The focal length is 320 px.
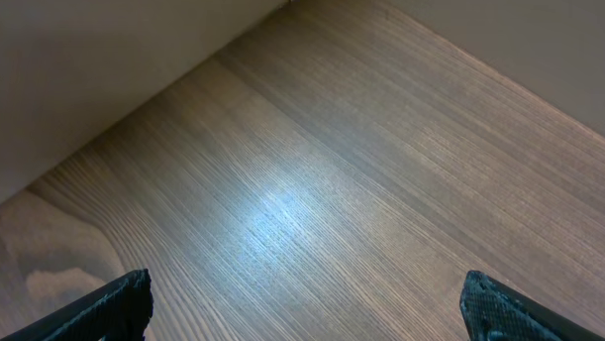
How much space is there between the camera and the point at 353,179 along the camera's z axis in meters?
0.421

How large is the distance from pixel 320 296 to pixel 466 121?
31.3 centimetres

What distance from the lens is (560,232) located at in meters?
0.375

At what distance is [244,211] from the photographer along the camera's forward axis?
41.2 centimetres

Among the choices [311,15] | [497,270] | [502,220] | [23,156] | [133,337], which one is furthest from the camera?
[311,15]

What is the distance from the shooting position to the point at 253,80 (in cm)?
50.4

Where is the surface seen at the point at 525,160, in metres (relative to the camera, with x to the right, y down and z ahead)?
(0.296, -0.014, 0.418)

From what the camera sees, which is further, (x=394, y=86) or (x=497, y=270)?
(x=394, y=86)

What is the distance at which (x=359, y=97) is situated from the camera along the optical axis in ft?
1.565

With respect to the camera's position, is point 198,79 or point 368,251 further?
point 198,79

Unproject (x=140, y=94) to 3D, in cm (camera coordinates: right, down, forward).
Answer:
(-24.4, -11.4, 48.8)

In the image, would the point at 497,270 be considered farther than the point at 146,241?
No

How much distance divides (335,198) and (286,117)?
14.3cm

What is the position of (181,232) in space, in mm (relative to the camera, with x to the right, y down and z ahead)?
(-152, 78, 407)

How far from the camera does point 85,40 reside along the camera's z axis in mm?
386

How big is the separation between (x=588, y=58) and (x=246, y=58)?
49.0cm

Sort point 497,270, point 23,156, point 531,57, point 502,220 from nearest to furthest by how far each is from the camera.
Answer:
point 497,270, point 502,220, point 23,156, point 531,57

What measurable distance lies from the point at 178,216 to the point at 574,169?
1.702ft

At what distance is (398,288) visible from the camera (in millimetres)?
360

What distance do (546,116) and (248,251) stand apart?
1.474ft

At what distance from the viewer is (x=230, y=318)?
0.361m

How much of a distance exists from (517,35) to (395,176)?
0.986 feet

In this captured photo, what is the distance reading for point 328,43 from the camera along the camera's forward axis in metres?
0.529
